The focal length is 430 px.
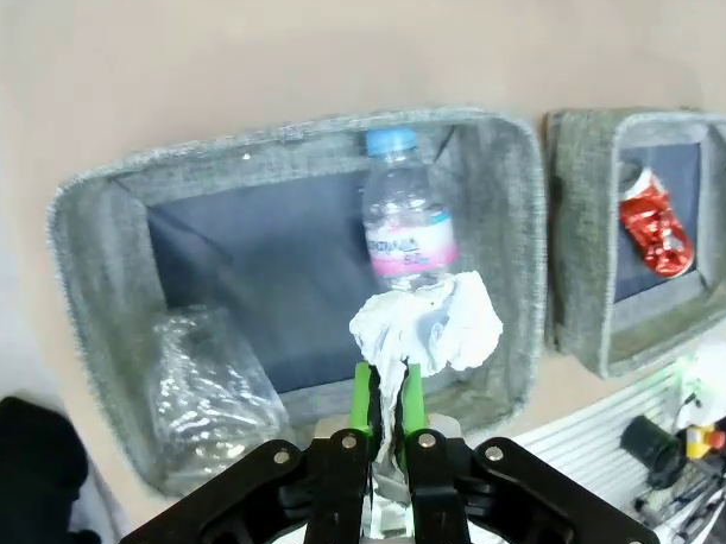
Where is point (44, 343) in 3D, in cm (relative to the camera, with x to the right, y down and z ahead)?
(-25.5, 5.6, 27.4)

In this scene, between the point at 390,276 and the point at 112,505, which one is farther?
the point at 112,505

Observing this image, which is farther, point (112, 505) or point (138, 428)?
point (112, 505)

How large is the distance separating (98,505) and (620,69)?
1.75 m

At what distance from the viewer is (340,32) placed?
0.27 metres

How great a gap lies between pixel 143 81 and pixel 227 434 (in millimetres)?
248

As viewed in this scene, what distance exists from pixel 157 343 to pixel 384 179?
18.7 centimetres

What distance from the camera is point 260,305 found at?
304 mm

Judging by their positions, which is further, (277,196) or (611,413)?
(611,413)

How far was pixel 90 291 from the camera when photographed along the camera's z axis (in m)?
0.23

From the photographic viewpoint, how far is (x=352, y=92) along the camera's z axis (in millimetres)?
286

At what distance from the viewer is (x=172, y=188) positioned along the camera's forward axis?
26.2 centimetres

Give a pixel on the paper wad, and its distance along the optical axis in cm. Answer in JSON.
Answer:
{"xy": [429, 327], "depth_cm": 13.7}

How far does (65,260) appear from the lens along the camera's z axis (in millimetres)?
196

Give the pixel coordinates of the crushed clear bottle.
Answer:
[206,393]

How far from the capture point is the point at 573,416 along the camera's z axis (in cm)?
62.8

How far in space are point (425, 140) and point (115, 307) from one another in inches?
9.69

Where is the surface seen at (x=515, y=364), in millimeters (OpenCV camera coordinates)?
(113, 68, 301)

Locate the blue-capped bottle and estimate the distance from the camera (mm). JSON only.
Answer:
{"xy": [409, 226], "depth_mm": 267}

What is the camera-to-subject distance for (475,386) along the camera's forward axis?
0.34 meters
